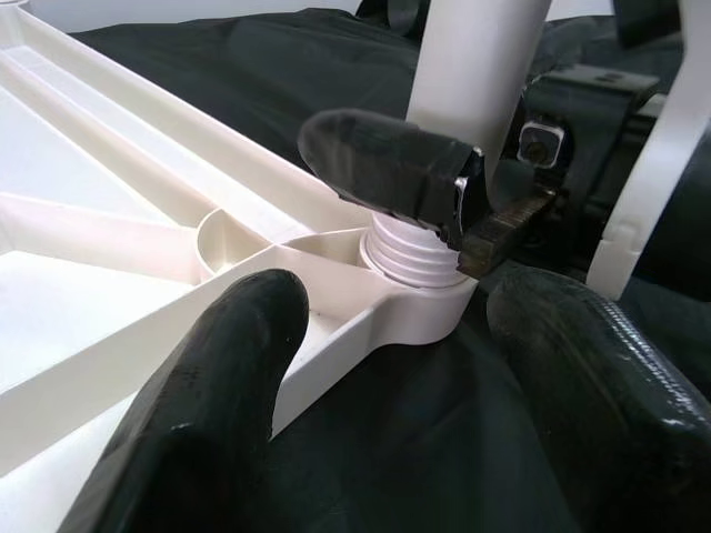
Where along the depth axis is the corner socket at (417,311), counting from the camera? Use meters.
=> 0.170 m
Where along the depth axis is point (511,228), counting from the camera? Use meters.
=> 0.112 m
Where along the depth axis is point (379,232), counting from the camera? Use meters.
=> 0.161 m
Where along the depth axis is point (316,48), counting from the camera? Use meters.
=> 0.457 m
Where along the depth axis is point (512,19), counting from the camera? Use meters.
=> 0.123 m
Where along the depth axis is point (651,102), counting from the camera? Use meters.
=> 0.111 m
